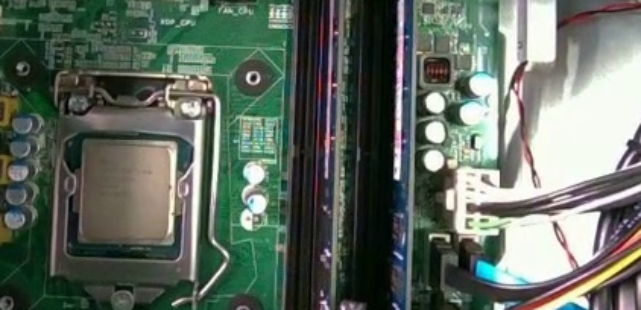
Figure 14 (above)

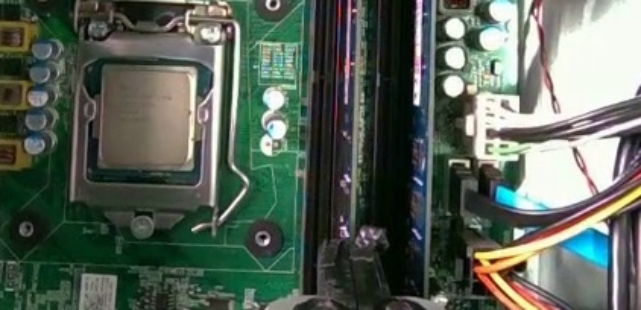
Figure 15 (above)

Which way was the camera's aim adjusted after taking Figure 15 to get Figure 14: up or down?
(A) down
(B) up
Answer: B
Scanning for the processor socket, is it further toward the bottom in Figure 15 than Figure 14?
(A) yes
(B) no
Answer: B
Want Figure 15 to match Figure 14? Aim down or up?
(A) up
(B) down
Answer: A
